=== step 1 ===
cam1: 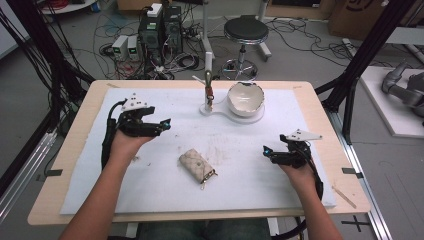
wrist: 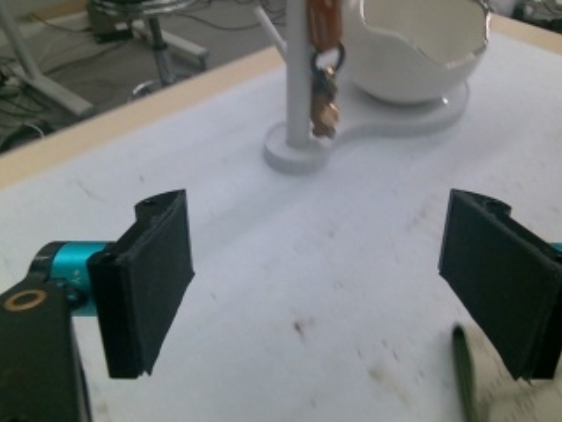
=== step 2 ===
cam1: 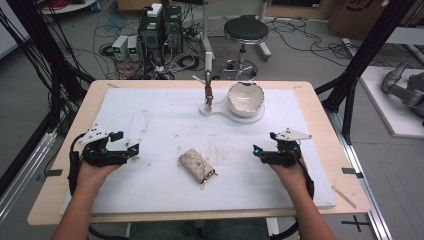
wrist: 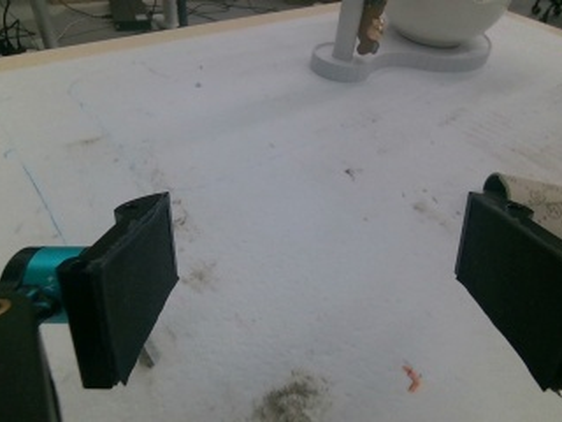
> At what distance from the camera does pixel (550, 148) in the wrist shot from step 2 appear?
309 millimetres
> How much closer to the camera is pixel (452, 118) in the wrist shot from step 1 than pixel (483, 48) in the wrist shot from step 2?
63 millimetres
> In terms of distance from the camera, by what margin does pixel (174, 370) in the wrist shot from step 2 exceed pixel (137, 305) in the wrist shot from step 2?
73 millimetres
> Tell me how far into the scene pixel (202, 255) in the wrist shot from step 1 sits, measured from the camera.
265 millimetres
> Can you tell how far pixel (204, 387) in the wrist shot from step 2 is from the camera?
151 millimetres
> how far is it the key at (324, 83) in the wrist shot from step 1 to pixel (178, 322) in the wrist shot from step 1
193 millimetres
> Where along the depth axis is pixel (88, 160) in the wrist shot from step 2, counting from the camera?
240 millimetres
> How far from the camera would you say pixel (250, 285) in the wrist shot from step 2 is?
187 millimetres
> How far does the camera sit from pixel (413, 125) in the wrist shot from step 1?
346 millimetres
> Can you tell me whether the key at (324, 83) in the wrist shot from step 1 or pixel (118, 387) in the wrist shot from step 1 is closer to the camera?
Pixel (118, 387) in the wrist shot from step 1
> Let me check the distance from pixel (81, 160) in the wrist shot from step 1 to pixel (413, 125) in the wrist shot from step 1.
296 millimetres
